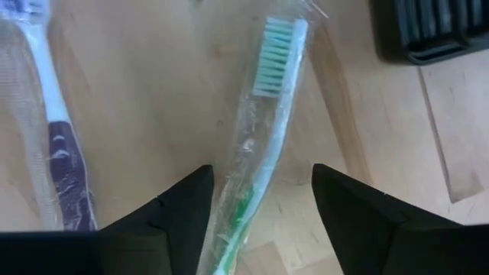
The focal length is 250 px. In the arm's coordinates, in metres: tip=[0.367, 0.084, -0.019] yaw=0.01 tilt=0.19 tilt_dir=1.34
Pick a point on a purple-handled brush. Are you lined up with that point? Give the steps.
Purple-handled brush: pixel (62, 153)
Going straight down, the gripper lands at: (267, 177)
Error right in the picture ~ -0.085 m
Error up in the picture ~ 0.012 m
Picture right, in the arm's axes = (cos(yaw), sin(yaw)) = (cos(0.01), sin(0.01)) = (1.000, 0.010)
Picture up, in the arm's axes = (-sin(yaw), cos(yaw)) = (-0.010, 1.000)
Move = error right * picture right + error up * picture up = -0.085 * (1.000, 0.010) + 0.012 * (-0.010, 1.000) = (-0.085, 0.011) m
Goal = tip + move = (0.367, 0.084) + (-0.085, 0.011) = (0.282, 0.095) m
Length of the move = sqrt((-0.085)**2 + 0.011**2) = 0.086 m
Lined up (within 0.02 m)? 0.086 >= 0.02, so no
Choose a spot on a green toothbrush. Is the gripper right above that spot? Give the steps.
Green toothbrush: pixel (275, 140)
Going straight down, the gripper lands at: (267, 177)
Error right in the picture ~ 0.002 m
Error up in the picture ~ 0.017 m
Picture right, in the arm's axes = (cos(yaw), sin(yaw)) = (cos(0.01), sin(0.01)) = (1.000, 0.010)
Picture up, in the arm's axes = (-sin(yaw), cos(yaw)) = (-0.010, 1.000)
Move = error right * picture right + error up * picture up = 0.002 * (1.000, 0.010) + 0.017 * (-0.010, 1.000) = (0.002, 0.017) m
Goal = tip + move = (0.367, 0.084) + (0.002, 0.017) = (0.369, 0.101) m
Length of the move = sqrt(0.002**2 + 0.017**2) = 0.017 m
Lined up (within 0.02 m)? 0.017 < 0.02, so yes
